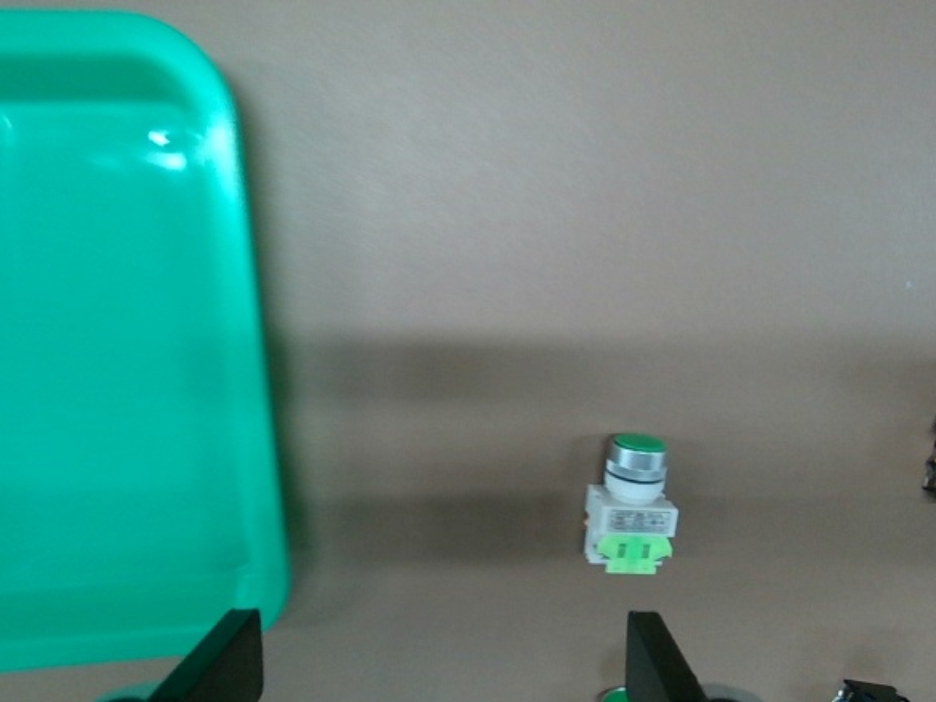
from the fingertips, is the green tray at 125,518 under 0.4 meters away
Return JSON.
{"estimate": true}
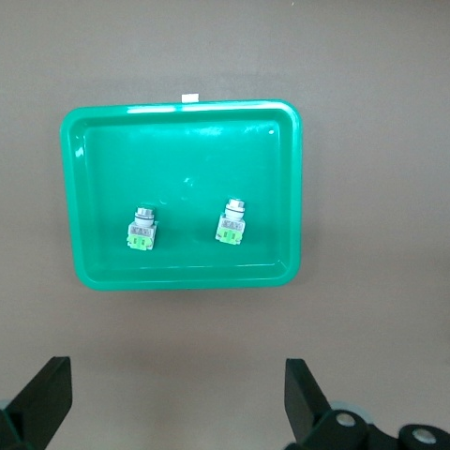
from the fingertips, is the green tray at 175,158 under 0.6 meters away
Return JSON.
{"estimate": true}
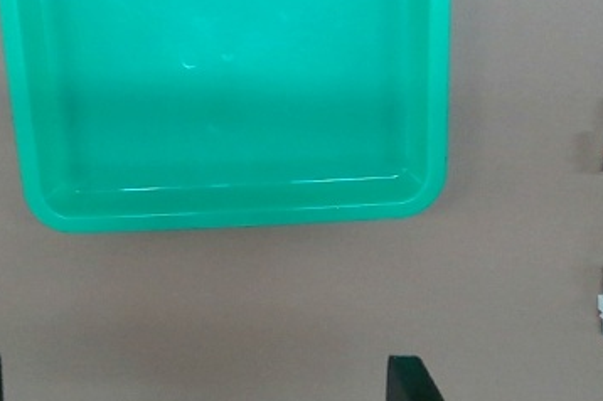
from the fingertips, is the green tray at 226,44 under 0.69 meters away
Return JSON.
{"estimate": true}
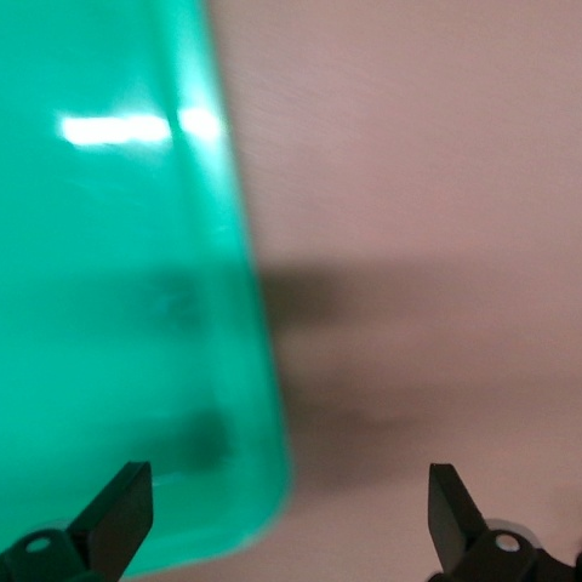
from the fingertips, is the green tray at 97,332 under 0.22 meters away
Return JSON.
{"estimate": true}
